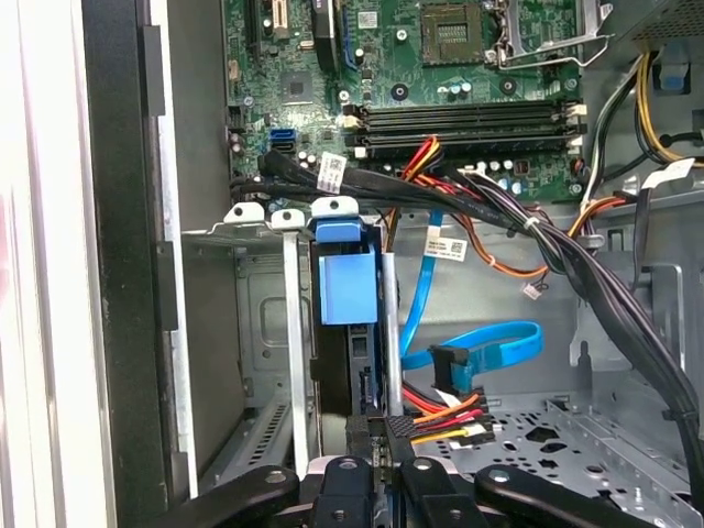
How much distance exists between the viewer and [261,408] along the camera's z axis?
31.5cm

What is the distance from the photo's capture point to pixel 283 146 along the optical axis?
294mm

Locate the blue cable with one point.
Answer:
(496,347)

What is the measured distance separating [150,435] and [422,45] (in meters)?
0.284

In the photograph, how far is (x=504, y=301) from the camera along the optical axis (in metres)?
0.319

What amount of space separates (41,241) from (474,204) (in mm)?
313

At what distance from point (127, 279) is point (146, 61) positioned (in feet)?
0.251

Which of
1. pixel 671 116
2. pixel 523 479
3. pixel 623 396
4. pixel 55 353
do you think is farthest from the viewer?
pixel 55 353

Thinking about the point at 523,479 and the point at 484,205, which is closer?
the point at 523,479

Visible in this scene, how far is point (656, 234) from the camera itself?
0.228m

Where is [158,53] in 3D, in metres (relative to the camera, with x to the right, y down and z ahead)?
(-0.067, -0.076, 0.152)

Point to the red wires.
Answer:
(444, 409)

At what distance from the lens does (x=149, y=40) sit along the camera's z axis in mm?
151

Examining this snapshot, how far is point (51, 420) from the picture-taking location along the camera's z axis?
12.94 inches

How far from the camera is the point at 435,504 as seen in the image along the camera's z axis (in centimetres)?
9.3

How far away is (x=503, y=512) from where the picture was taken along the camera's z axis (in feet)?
0.339

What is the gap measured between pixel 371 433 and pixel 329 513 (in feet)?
0.198

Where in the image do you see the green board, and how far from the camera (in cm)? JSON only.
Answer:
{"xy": [440, 65], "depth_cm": 29.9}

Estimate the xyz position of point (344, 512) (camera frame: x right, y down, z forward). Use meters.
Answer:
(-0.001, 0.051, 0.090)

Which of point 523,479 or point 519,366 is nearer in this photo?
point 523,479
